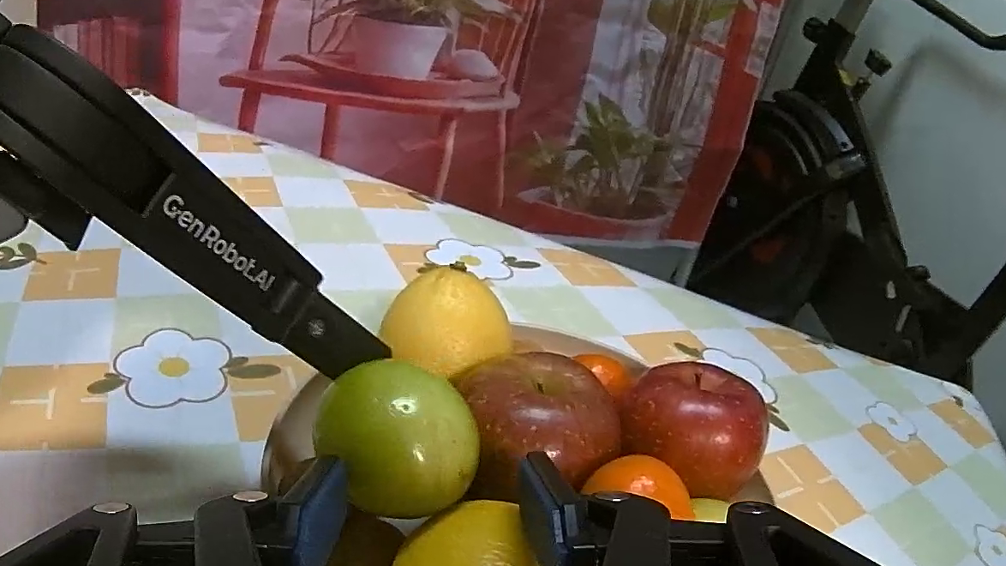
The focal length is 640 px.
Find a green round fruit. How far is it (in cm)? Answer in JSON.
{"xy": [404, 436], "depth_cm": 14.5}
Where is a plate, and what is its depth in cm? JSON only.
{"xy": [290, 436], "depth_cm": 22.1}
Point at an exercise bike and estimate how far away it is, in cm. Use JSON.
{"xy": [781, 249], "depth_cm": 114.9}
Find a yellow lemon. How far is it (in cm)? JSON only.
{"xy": [447, 323], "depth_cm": 23.6}
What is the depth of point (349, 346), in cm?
15.1
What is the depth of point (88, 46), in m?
0.72
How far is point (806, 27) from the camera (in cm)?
102.1
